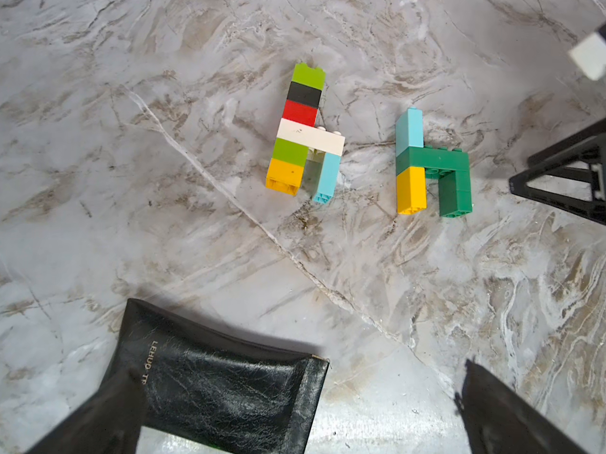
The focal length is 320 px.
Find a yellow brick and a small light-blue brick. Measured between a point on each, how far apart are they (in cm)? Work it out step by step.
Yellow brick: at (410, 180), depth ≈ 31.4 cm
Small light-blue brick: at (410, 121), depth ≈ 33.4 cm
Gap in the image plane ≈ 6.0 cm
Depth gap = 33.4 − 31.4 = 2.0 cm
Straight-line distance = √(gap in the image plane² + depth gap²) = √(6.0² + 2.0²) = 6.3 cm
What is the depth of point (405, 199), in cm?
32.1
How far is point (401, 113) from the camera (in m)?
0.367
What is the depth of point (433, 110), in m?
0.374
